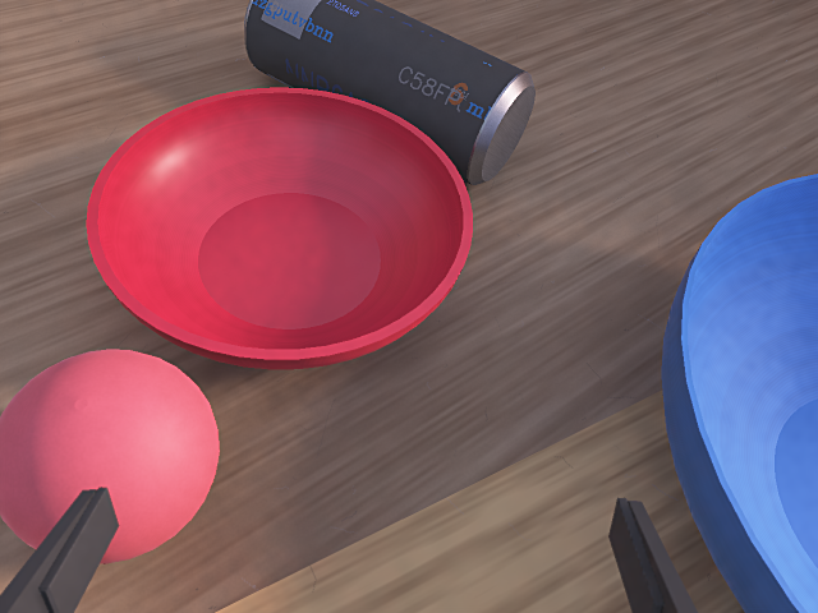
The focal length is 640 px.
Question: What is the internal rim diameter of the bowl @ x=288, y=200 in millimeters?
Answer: 128

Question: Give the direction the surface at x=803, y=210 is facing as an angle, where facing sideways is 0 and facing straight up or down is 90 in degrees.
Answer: 13

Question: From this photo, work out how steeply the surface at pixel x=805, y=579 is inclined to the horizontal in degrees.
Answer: 23

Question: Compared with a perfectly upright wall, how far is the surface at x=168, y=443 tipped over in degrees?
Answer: 41

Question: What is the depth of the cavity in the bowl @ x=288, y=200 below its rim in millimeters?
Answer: 30

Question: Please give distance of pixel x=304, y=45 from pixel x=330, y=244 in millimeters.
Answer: 95

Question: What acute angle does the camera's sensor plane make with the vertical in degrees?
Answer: 53

